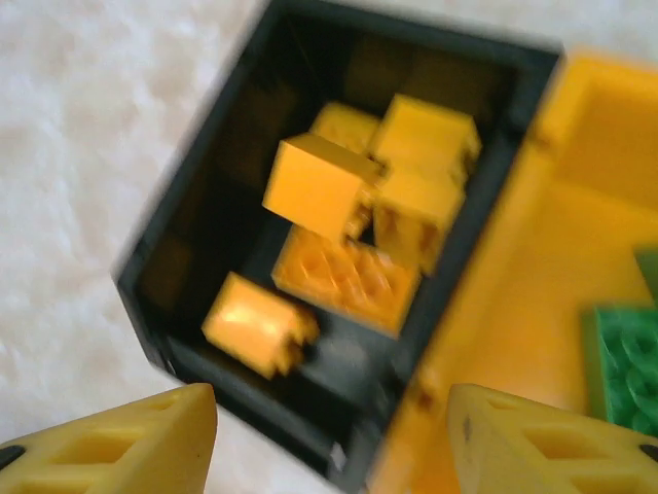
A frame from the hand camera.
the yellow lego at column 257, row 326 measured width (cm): 5
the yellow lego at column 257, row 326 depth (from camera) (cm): 19
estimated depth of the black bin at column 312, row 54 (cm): 19
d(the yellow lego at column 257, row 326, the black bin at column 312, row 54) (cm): 13
